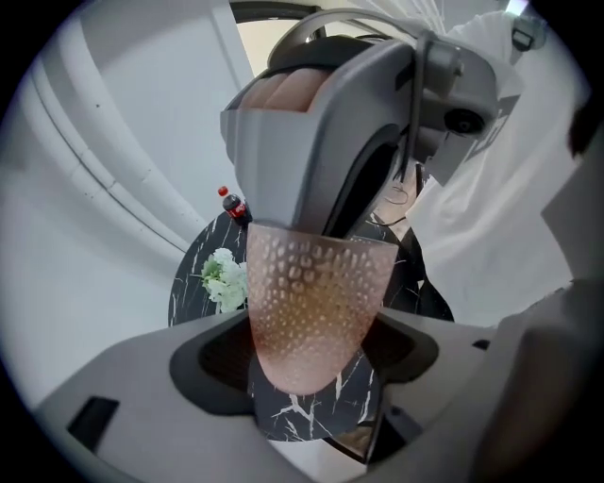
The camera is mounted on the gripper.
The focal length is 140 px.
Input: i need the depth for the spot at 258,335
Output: Close to 8.8 centimetres.
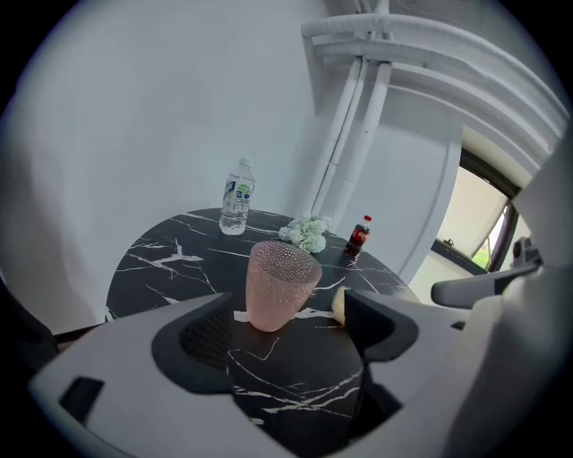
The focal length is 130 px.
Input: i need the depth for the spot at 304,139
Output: Close to 96.0 centimetres.
